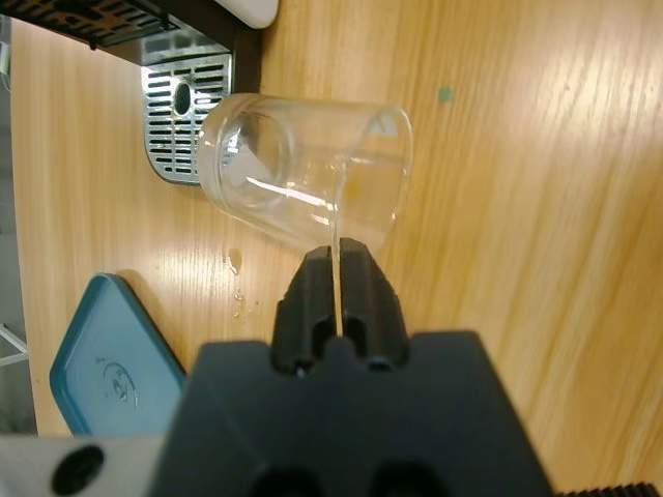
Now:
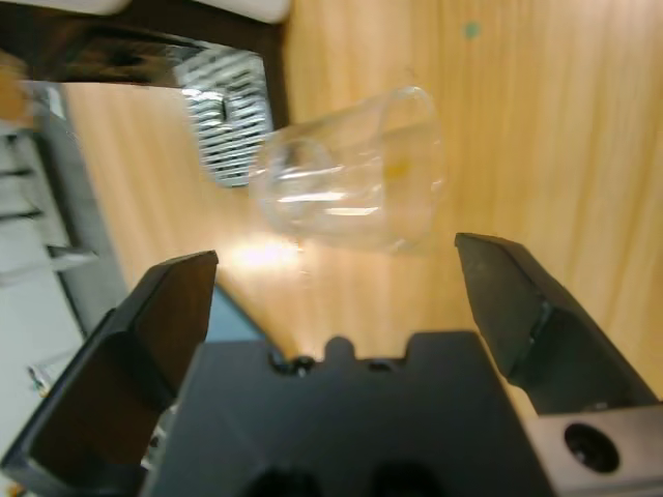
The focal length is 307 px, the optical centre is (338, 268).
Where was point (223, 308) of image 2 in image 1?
[128, 317]
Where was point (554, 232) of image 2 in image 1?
[491, 296]
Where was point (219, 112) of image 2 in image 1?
[175, 99]
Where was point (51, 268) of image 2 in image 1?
out of view
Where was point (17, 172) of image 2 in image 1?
out of view
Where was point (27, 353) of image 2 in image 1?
out of view
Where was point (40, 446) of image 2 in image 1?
on the gripper
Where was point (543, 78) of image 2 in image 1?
[502, 151]
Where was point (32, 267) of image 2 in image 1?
out of view
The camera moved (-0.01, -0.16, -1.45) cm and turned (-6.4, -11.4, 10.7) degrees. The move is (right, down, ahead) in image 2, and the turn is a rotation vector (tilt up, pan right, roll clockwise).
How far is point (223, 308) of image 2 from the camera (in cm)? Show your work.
Match in image 1: (128, 317)
Lens distortion: small
With the camera's turn undone = (128, 317) rotated by (6.4, 11.4, -10.7) degrees = (218, 308)
Parallax in x = 218 - 223 = -5 px, too small to triangulate
Estimated depth ~ 35.2 cm
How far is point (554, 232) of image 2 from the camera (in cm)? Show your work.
Match in image 1: (491, 296)
Lens distortion: small
With the camera's turn undone = (491, 296) rotated by (6.4, 11.4, -10.7) degrees = (577, 224)
Parallax in x = 577 - 554 = 23 px
Pixels from centre = 577 - 338 = 239 px
Depth = (focal length * move right - pixels from centre * move ahead) / parallax = (307 * (-0.01) - 239 * (-1.45)) / 23 = (-3.07 - (-346.55)) / 23 = 343.48 / 23 = 14.9 cm
